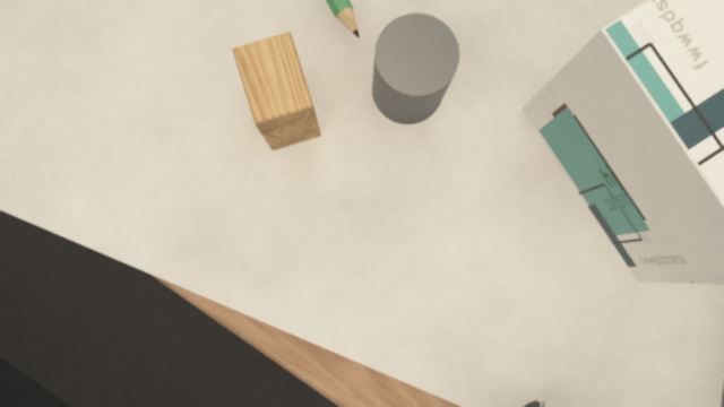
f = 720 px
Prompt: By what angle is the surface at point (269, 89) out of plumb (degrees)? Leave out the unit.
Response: 90

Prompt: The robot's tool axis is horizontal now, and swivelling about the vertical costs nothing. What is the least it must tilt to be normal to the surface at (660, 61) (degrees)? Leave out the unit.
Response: 90

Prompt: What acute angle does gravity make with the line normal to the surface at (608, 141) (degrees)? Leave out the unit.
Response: 90

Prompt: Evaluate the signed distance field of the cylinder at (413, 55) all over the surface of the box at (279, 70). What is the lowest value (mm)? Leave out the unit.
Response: 30

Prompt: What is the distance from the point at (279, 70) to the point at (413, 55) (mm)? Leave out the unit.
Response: 56

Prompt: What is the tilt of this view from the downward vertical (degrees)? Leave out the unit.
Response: 6

